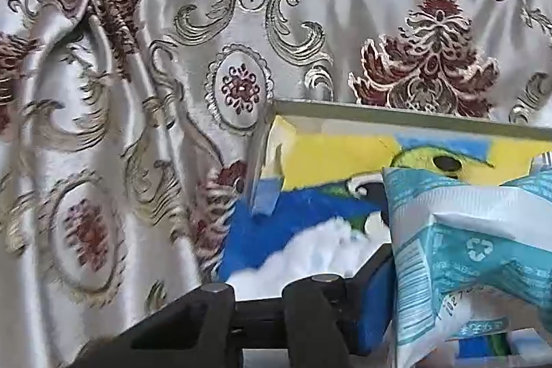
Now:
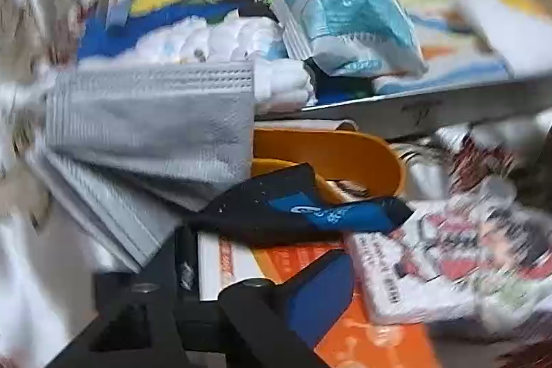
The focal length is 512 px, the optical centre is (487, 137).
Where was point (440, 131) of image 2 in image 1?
out of view
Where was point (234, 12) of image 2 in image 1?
[375, 215]
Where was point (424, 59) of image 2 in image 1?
out of view
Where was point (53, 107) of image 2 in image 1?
hidden
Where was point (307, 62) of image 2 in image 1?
hidden
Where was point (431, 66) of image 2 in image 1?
out of view
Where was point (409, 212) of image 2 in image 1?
out of view
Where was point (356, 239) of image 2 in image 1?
out of view
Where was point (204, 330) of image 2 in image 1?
on the gripper
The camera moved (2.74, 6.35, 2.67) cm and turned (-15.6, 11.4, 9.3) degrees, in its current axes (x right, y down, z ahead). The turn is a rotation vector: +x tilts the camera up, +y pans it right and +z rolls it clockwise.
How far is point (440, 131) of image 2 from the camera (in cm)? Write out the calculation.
Match in image 1: out of view, so can't triangulate
Depth: about 27.9 cm
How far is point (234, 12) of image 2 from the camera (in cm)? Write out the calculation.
Match in image 1: (375, 215)
Lens distortion: too large to triangulate
Depth: about 31.4 cm
